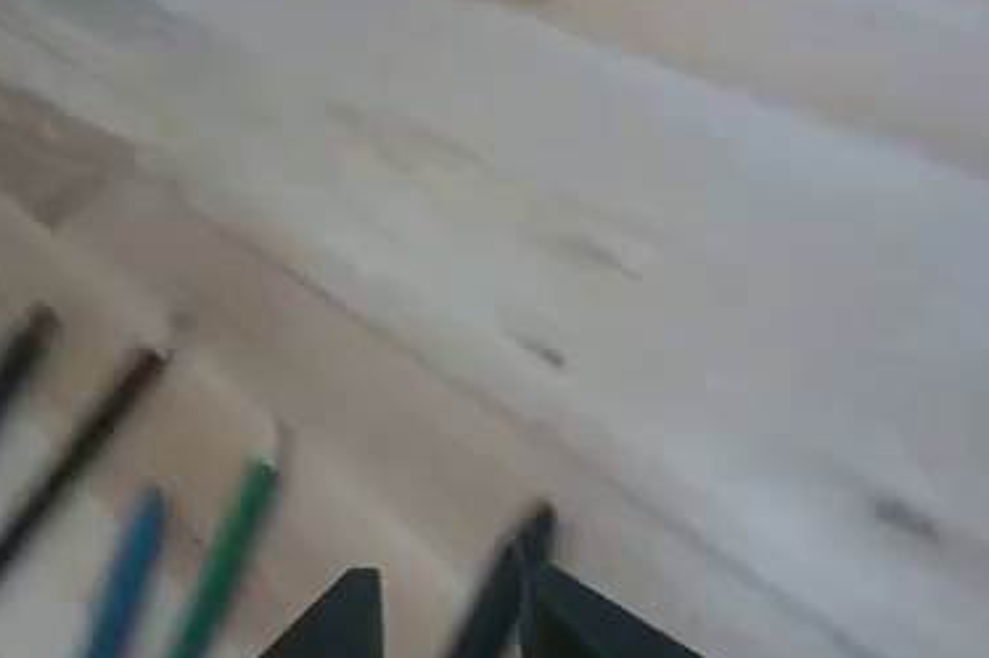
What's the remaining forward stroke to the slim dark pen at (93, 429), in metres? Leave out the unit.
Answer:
0.119
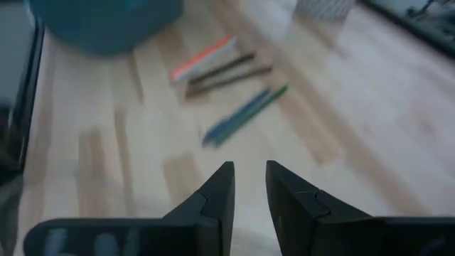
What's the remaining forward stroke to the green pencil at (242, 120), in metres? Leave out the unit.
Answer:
0.207
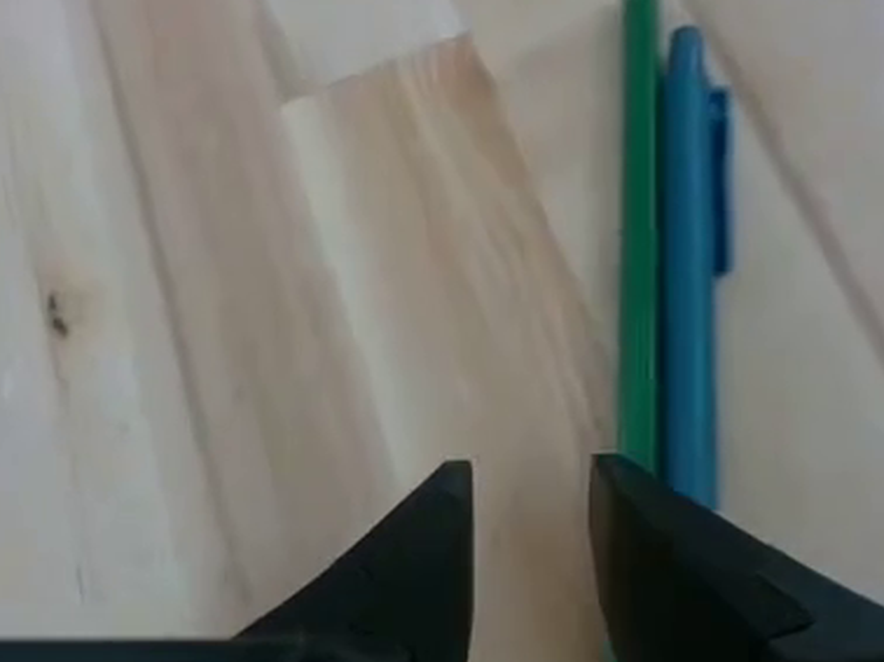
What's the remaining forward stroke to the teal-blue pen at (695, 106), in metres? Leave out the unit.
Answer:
0.054
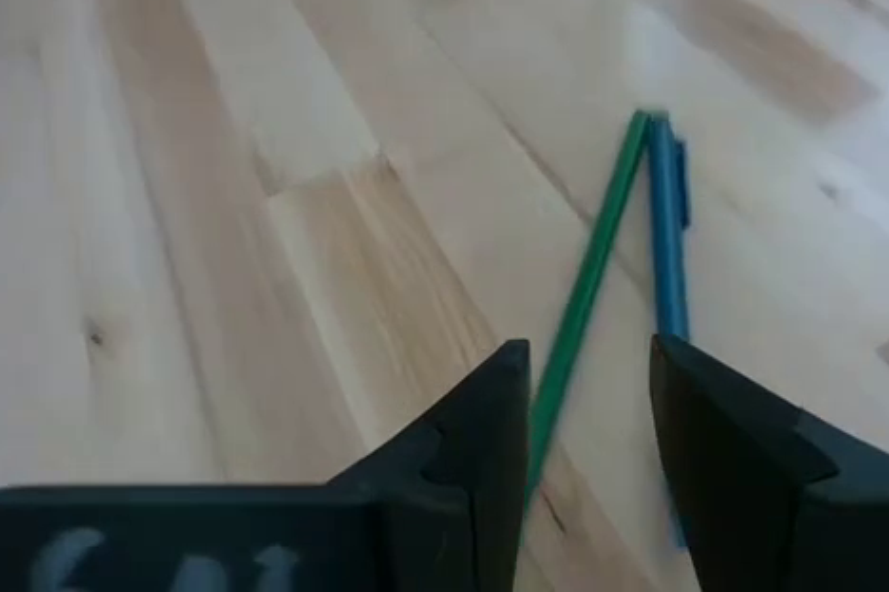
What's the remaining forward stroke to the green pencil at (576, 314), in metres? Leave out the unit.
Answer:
0.066
